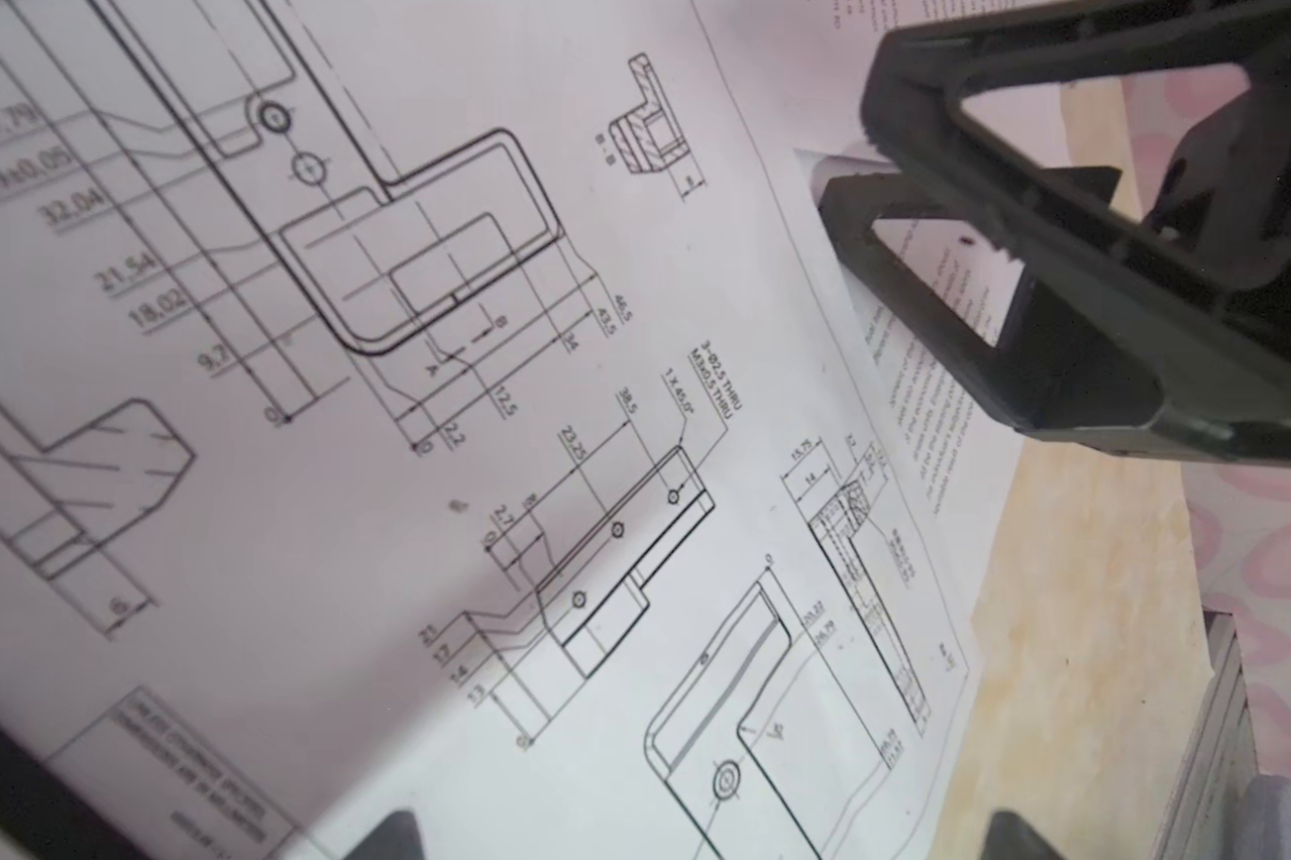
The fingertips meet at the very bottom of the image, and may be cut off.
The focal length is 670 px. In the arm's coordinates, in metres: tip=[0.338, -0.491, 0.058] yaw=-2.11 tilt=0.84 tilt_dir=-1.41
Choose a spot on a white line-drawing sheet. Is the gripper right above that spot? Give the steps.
White line-drawing sheet: pixel (347, 452)
Spot straight below the gripper: (544, 765)
Offset right in the image ≈ -0.035 m
Offset up in the image ≈ 0.054 m
Image right, in the arm's axes = (cos(yaw), sin(yaw)) = (cos(-2.11), sin(-2.11)) = (-0.513, -0.858)
Image up, in the arm's axes = (-sin(yaw), cos(yaw)) = (0.858, -0.513)
Move = offset right * image right + offset up * image up = -0.035 * (-0.513, -0.858) + 0.054 * (0.858, -0.513) = (0.064, 0.002) m
Target = tip + move = (0.338, -0.491) + (0.064, 0.002) = (0.402, -0.489) m
Distance to move = sqrt(0.064^2 + 0.002^2) = 0.064 m
Lined up (within 0.02 m)? 0.064 >= 0.02, so no
